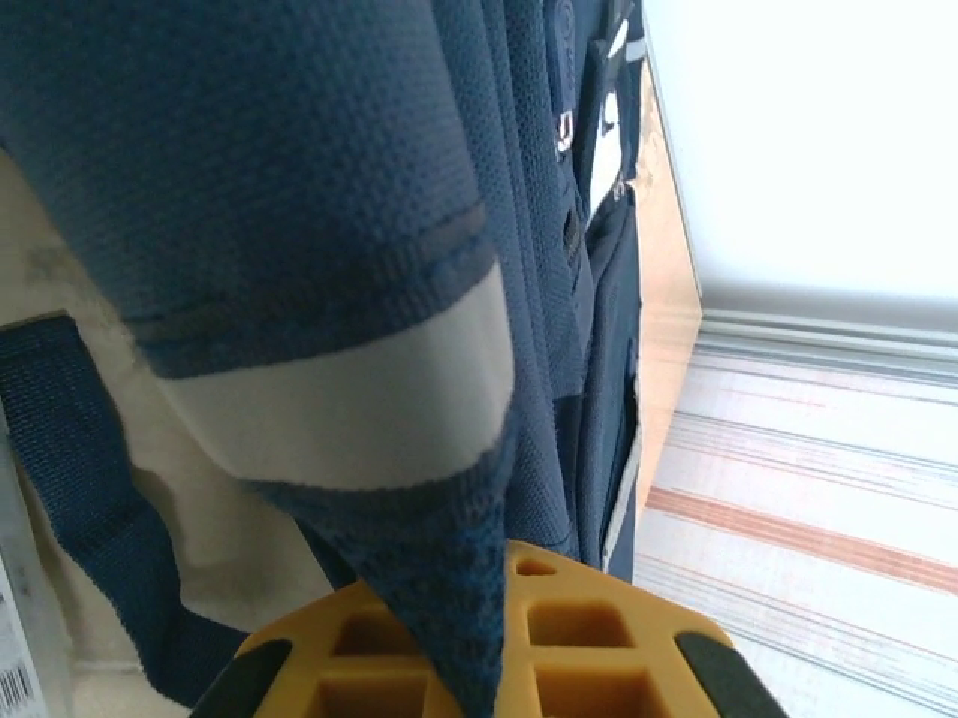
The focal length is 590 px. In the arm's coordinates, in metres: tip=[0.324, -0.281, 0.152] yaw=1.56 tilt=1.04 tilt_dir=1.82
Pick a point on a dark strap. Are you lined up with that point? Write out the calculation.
Dark strap: at (77, 462)
Going straight down, the gripper lands at: (75, 419)
Error right in the picture ≈ -0.003 m
Error up in the picture ≈ -0.012 m
Picture right, in the arm's axes = (cos(yaw), sin(yaw)) = (cos(1.56), sin(1.56)) = (0.011, 1.000)
Picture up, in the arm's axes = (-sin(yaw), cos(yaw)) = (-1.000, 0.011)
Move = error right × picture right + error up × picture up = -0.003 × (0.011, 1.000) + (-0.012) × (-1.000, 0.011) = (0.012, -0.003) m
New position = tip + move = (0.324, -0.281) + (0.012, -0.003) = (0.336, -0.284) m
Distance to move = √(0.012² + (-0.003)²) = 0.012 m
Lined up (within 0.02 m)? 0.012 < 0.02, so yes
